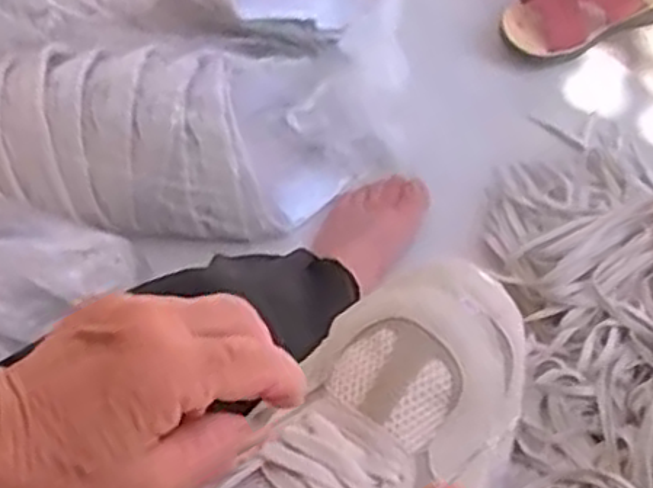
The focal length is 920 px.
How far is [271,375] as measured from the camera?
31.2cm

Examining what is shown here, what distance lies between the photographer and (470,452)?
0.417 meters

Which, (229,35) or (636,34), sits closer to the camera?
(229,35)

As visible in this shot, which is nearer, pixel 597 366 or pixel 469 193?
pixel 597 366

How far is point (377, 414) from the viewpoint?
398 millimetres

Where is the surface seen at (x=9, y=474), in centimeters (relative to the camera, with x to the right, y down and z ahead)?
(-9.8, 7.1, 27.8)

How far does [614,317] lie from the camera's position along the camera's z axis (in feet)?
2.642

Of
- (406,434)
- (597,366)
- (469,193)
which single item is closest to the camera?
(406,434)

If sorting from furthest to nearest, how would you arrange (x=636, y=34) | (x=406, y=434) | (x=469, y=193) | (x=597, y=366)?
1. (x=636, y=34)
2. (x=469, y=193)
3. (x=597, y=366)
4. (x=406, y=434)

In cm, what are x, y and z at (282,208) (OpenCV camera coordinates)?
(-4.1, -3.3, 86.5)

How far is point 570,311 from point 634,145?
0.235 metres

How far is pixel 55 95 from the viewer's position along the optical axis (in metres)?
0.776

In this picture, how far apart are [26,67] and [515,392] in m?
0.532

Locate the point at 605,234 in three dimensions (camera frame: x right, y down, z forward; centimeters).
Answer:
(24.8, -0.8, 83.3)

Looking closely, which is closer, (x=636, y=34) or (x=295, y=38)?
(x=295, y=38)

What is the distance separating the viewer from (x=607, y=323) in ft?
2.642

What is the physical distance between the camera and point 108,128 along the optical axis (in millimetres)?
778

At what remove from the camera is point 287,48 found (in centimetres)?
83.2

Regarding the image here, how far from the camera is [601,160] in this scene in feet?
3.054

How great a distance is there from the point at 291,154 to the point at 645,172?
35.3 cm

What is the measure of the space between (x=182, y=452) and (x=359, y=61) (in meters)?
0.621

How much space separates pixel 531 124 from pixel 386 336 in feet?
1.951

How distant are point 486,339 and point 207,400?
0.170 metres
